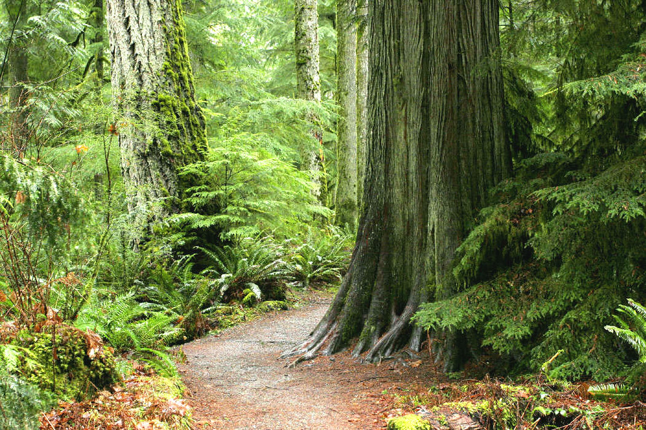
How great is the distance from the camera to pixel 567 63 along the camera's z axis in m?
4.45

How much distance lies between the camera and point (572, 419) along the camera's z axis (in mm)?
3109

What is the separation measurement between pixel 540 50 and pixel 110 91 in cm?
758

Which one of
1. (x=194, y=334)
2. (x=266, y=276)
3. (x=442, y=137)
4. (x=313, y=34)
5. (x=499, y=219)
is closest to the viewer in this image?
(x=499, y=219)

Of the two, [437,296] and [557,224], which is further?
[437,296]

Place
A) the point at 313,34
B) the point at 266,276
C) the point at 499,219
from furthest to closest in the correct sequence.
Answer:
the point at 313,34 > the point at 266,276 > the point at 499,219

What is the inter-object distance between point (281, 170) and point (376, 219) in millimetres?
4545

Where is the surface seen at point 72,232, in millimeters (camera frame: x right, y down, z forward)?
(-1851, 133, 3494)

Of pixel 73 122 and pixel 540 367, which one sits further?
pixel 73 122

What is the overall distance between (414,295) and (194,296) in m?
3.76

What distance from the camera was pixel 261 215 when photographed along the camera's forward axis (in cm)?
979

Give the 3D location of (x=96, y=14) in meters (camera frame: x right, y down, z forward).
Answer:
(-7.46, -6.59, 15.57)

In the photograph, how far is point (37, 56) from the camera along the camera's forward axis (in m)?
14.8

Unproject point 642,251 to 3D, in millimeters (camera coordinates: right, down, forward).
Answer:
(2344, 271, 3473)

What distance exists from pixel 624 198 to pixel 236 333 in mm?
5908

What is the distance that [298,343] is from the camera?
21.2ft

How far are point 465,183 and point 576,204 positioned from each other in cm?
154

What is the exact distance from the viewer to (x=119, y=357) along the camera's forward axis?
425cm

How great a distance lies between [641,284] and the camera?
3.55m

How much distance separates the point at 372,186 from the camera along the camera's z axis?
6039 millimetres

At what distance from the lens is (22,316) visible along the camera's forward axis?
3.46 m

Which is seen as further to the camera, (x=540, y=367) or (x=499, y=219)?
(x=499, y=219)

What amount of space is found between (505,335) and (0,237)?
159 inches
